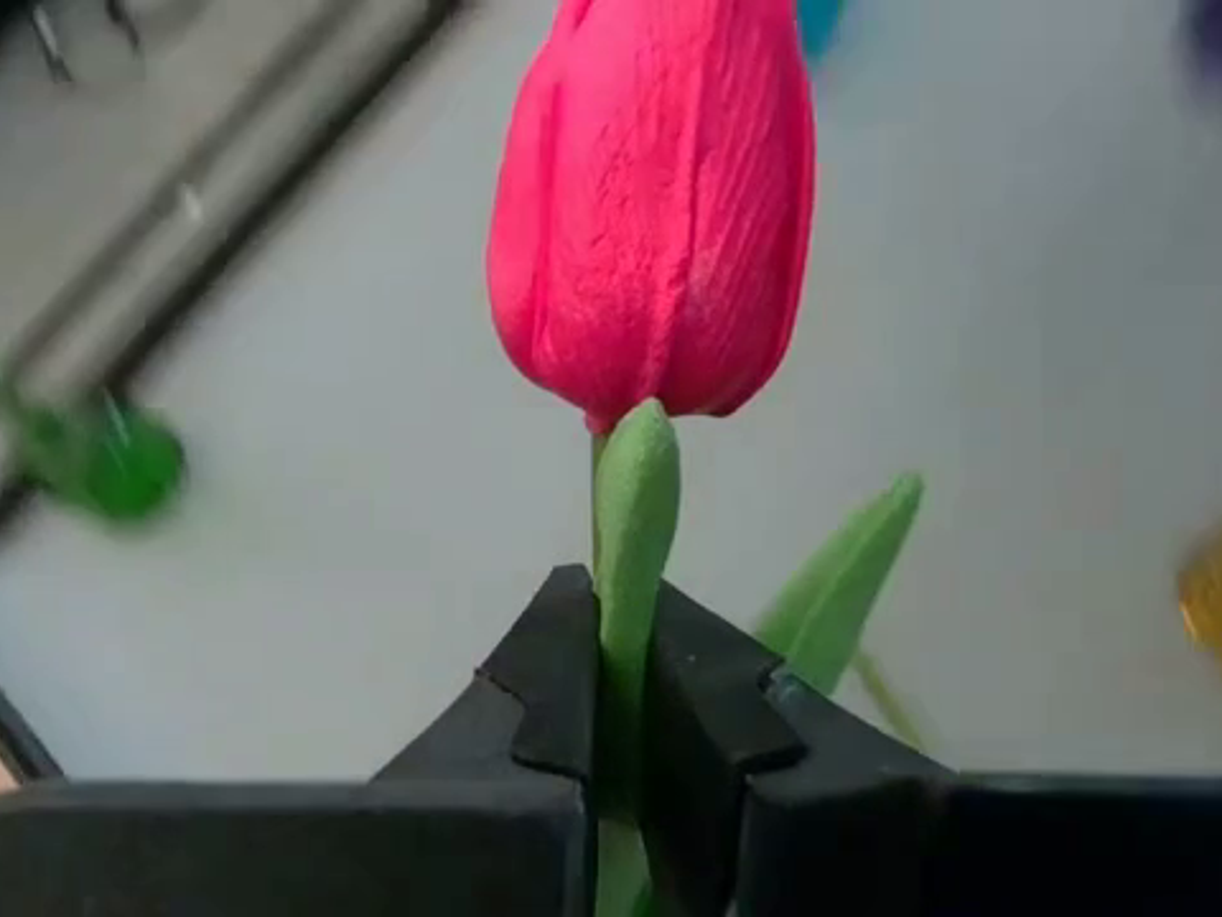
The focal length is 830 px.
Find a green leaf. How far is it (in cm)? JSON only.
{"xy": [640, 462], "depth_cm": 7.7}
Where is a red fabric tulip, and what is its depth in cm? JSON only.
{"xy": [650, 227], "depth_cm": 7.4}
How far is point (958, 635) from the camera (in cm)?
32.3
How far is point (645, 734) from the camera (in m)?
0.082
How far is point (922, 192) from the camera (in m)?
0.384
